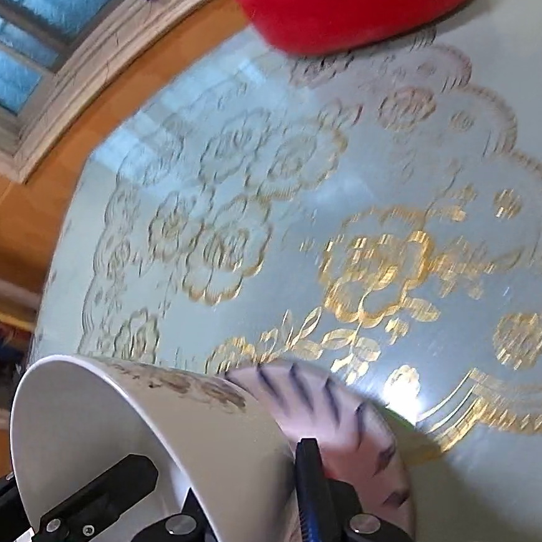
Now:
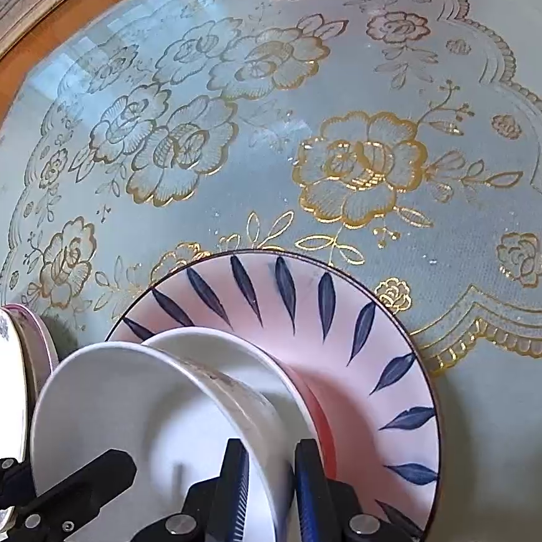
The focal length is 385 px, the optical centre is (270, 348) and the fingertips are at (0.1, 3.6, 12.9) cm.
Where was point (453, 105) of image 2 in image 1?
[457, 189]
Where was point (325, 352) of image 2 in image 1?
[338, 439]
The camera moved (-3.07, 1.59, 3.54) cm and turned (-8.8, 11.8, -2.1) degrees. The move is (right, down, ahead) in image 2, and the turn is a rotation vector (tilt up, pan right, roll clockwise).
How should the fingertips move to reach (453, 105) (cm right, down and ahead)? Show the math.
In image 1: (457, 189)
Lens distortion: too large to triangulate
Depth ≈ 18.3 cm
Right of the camera ≈ 11.3 cm
Down from the camera ≈ -15.0 cm
Offset = (right, down, depth) − fingertips = (11.3, -15.0, 18.3) − (0.1, 3.6, 12.9) = (11.2, -18.6, 5.4) cm
Between the fingers? no
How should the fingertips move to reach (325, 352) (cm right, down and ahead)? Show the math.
In image 1: (338, 439)
Lens distortion: small
Without the rotation = (338, 439) rotated by (8.8, -11.8, 2.1) degrees = (255, 378)
Shift in x = 255 − 325 = -70 px
Pixels from centre = 255 − 270 = -15 px
Depth = (focal length × move right − pixels from centre × move ahead) / shift = (385 × (-3.07) − (-15) × 3.54) / (-70) = (-1181.95 − (-53.1)) / (-70) = -1128.85 / (-70) = 16.1 cm
Right of the camera = (x − centre x) × depth / focal length = (325 − 270) × 16.1 / 385 = 2.3 cm
Down from the camera = (y − centre y) × depth / focal length = (352 − 348) × 16.1 / 385 = 0.2 cm
Offset = (right, down, depth) − fingertips = (2.3, 0.2, 16.1) − (0.1, 3.6, 12.9) = (2.2, -3.4, 3.2) cm
Between the fingers? no
